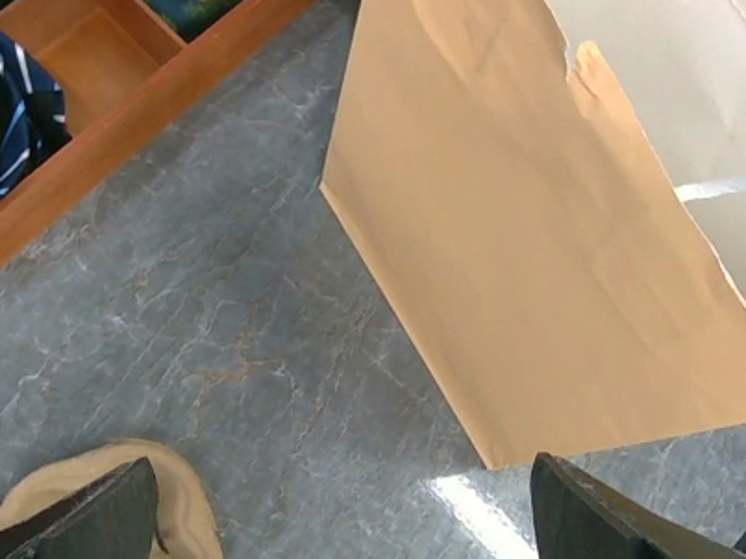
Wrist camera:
distance camera to the paper bag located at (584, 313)	0.265 m.
the wooden tray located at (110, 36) forward offset from the gripper tips along the tool axis	0.384 m.
left or right from the fingertips to the wooden tray	Left.
the paper bag lateral displacement from the jaws	Right by 0.088 m.
